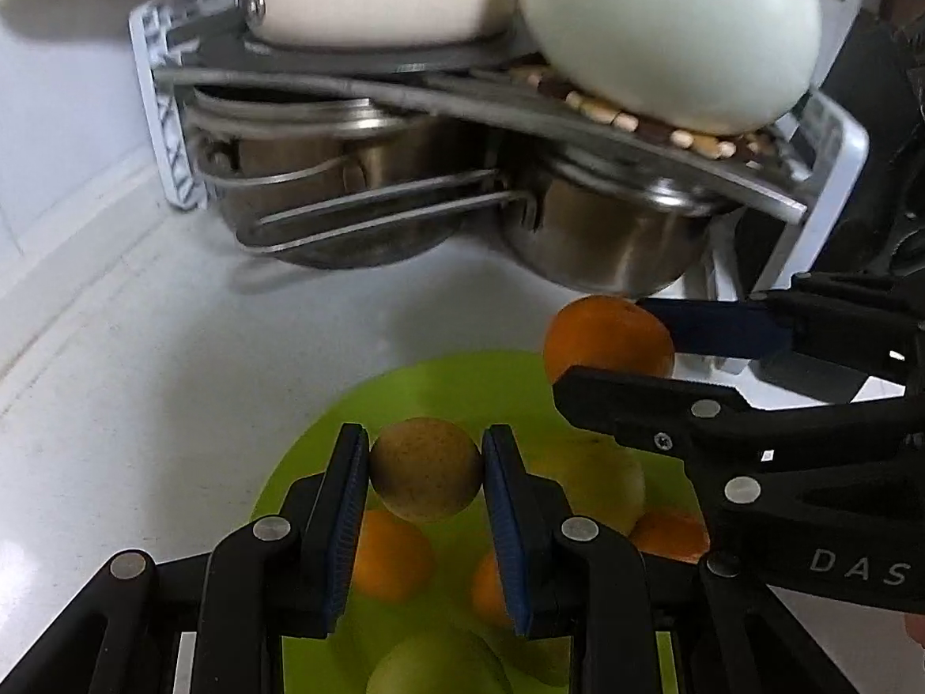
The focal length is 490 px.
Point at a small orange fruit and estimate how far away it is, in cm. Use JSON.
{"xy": [393, 557], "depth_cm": 15.5}
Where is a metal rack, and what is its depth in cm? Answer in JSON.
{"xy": [415, 83], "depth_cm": 20.9}
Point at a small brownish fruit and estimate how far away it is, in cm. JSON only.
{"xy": [424, 466], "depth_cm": 10.9}
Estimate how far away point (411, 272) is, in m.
0.309
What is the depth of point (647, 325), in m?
0.137
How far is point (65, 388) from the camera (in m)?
0.226
